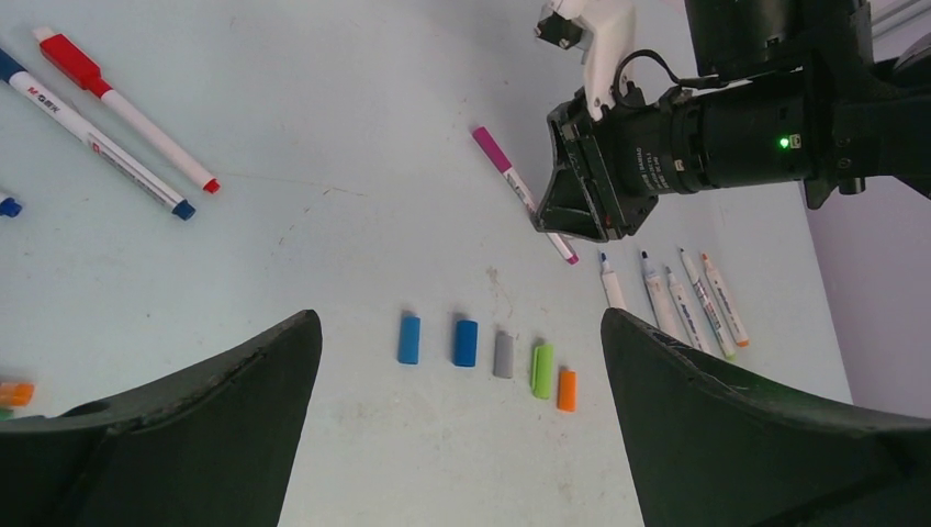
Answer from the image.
Is the blue pen at <73, 118> rightward of where the gripper currently is?
no
Is the white orange-capped pen at <63, 54> rightward of where the gripper currently is?
no
What distance is the blue pen at <73, 118> from the camera at (centimeters)? A rough figure will do. Just the number.
24
By how much should the gripper move forward to bring its tips level with the white orange-capped pen at <63, 54> (centimeters)? A rough figure will do. Just the number.
16
